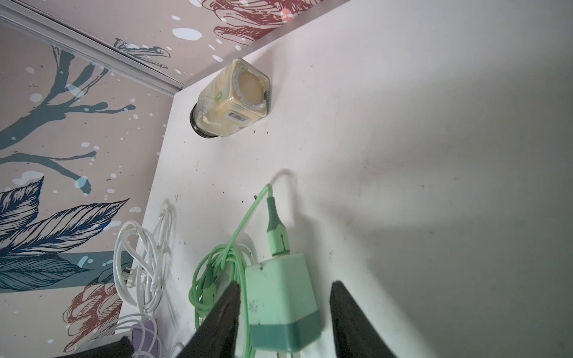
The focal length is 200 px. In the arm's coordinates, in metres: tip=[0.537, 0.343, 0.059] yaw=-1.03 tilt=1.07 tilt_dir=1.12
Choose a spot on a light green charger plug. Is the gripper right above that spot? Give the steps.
Light green charger plug: pixel (283, 310)
Where the gripper would land: (330, 282)
Error right in the picture ≈ -0.014 m
Error up in the picture ≈ -0.011 m
Picture right, in the arm's axes = (cos(yaw), sin(yaw)) = (cos(-1.03), sin(-1.03)) = (0.515, -0.857)
Picture up, in the arm's axes = (-sin(yaw), cos(yaw)) = (0.857, 0.515)
Move = error right × picture right + error up × picture up = -0.014 × (0.515, -0.857) + (-0.011) × (0.857, 0.515) = (-0.017, 0.006) m
Goal = tip + move = (0.537, 0.343) + (-0.017, 0.006) = (0.520, 0.349) m
Length of the move = √((-0.017)² + 0.006²) = 0.018 m
Lined up (within 0.02 m)? 0.018 < 0.02, so yes
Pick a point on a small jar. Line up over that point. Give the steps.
Small jar: pixel (233, 102)
Where the gripper would land: (330, 282)
Error right in the picture ≈ -0.060 m
Error up in the picture ≈ 0.134 m
Picture right, in the arm's axes = (cos(yaw), sin(yaw)) = (cos(-1.03), sin(-1.03)) = (0.515, -0.857)
Picture up, in the arm's axes = (-sin(yaw), cos(yaw)) = (0.857, 0.515)
Move = error right × picture right + error up × picture up = -0.060 × (0.515, -0.857) + 0.134 × (0.857, 0.515) = (0.084, 0.120) m
Goal = tip + move = (0.537, 0.343) + (0.084, 0.120) = (0.621, 0.463) m
Length of the move = √(0.084² + 0.120²) = 0.146 m
Lined up to begin with (within 0.02 m)? 0.146 ≥ 0.02, so no
